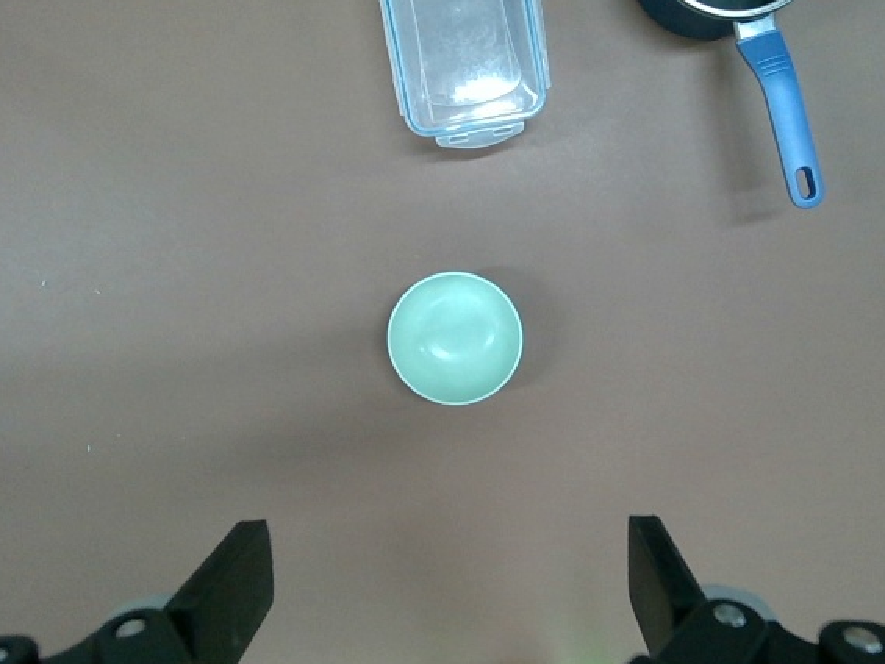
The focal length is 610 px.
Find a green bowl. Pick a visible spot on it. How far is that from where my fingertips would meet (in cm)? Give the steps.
Where the fingertips would meet: at (450, 528), depth ~ 16.4 cm
Green bowl: at (457, 338), depth ~ 63.9 cm
Ahead = object depth - fingertip depth = 63.9 - 16.4 = 47.5 cm
Right of the fingertips ~ -2.4 cm
Down from the fingertips ~ -2.9 cm
Distance = sqrt(ahead**2 + right**2 + down**2) = sqrt(47.5**2 + (-2.4)**2 + (-2.9)**2) = 47.6 cm
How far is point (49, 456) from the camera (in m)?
0.671
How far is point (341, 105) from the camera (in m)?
0.614
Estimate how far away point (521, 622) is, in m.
0.694
